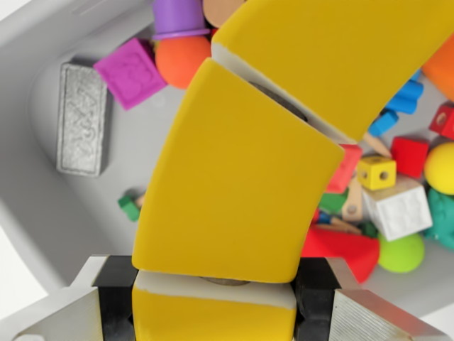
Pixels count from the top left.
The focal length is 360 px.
| the magenta cube at (128, 70)_width (inches) | 2.2 |
| depth at the orange ball at (180, 56) (inches) | 13.8 |
| width of the red cube at (408, 152) in scene (inches) | 1.6 |
| depth at the red cube at (408, 152) (inches) | 17.0 |
